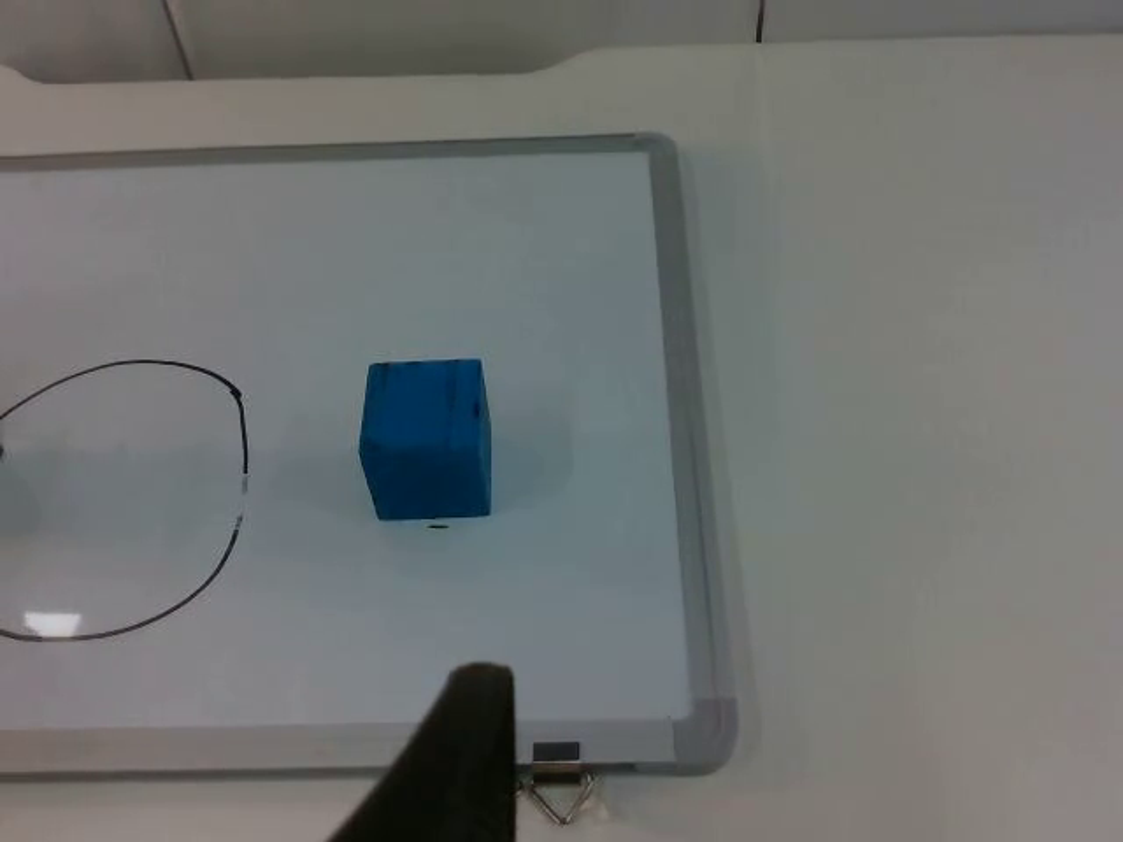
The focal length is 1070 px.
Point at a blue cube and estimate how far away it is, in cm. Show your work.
Pixel: (427, 439)
Endpoints: (421, 362), (428, 520)
Size in pixels = sqrt((428 - 421)^2 + (520 - 362)^2) = 158 px
Real size ≈ 6.8 cm
Distance = focal length * real size / size in pixels = 1070 * 6.8 / 158 = 46.1 cm
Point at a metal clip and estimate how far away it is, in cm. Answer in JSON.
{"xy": [562, 800], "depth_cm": 38.7}
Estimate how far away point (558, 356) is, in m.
0.522
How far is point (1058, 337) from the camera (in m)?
0.517
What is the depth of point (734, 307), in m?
0.544
